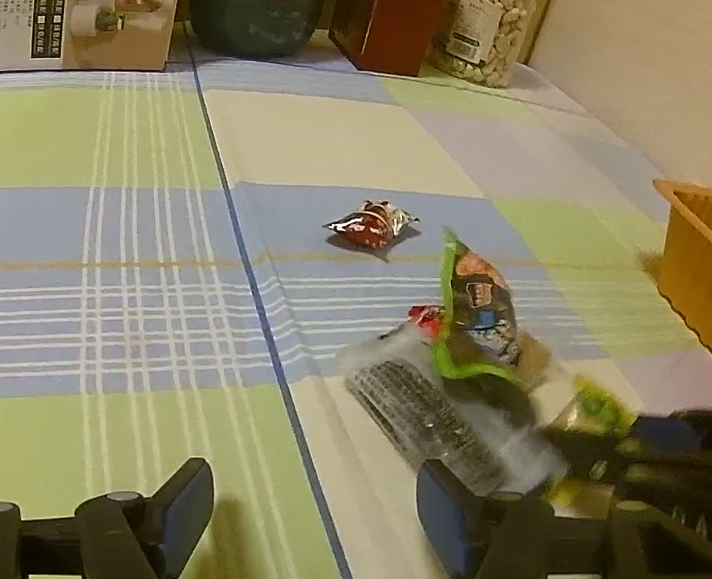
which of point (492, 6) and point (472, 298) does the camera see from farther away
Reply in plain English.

My answer is point (492, 6).

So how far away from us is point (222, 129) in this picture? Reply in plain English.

Somewhere near 37.2 centimetres.

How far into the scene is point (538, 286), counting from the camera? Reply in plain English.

I'd say 31.5 centimetres.

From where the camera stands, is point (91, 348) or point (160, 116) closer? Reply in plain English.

I'd say point (91, 348).

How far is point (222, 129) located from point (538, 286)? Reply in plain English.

Around 22.6 centimetres.

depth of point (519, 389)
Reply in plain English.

20.7 centimetres, roughly.

